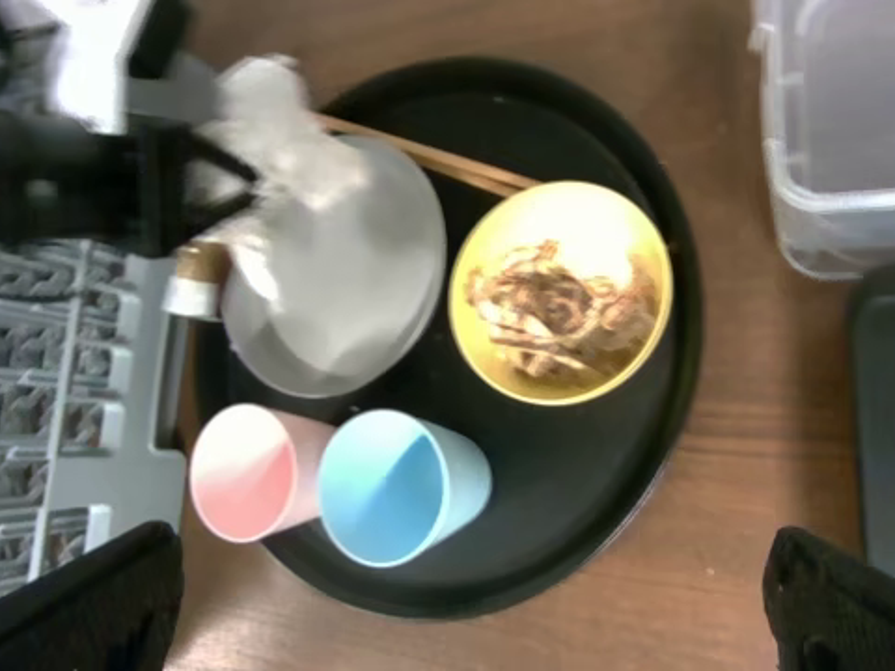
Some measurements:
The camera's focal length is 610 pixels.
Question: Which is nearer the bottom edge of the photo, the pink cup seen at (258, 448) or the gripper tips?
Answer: the gripper tips

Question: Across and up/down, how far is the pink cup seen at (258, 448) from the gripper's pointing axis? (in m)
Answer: 0.132 m to the left, 0.146 m down

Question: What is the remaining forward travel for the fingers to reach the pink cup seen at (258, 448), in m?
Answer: around 0.235 m

